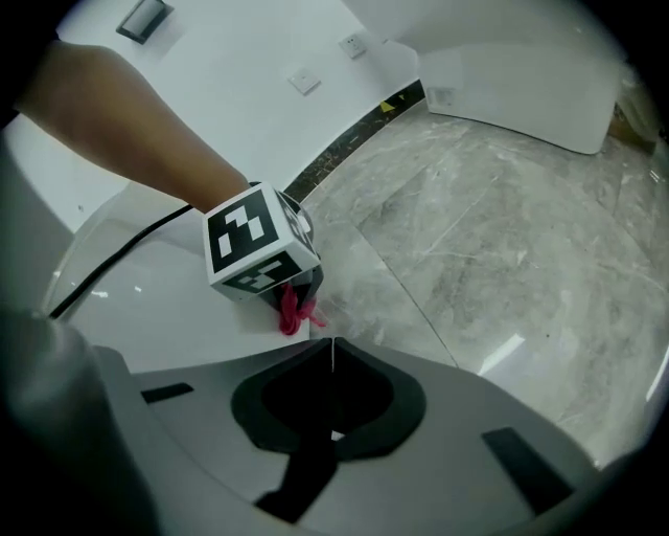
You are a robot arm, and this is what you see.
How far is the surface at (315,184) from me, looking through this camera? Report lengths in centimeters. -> 65.6 centimeters.
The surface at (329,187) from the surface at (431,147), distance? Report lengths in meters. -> 0.381 meters.
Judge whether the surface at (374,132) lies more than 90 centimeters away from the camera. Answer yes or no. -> No.
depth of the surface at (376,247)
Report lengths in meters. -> 0.333 meters.
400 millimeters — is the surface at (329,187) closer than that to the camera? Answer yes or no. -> No.
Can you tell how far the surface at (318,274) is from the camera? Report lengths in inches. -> 8.9 inches.
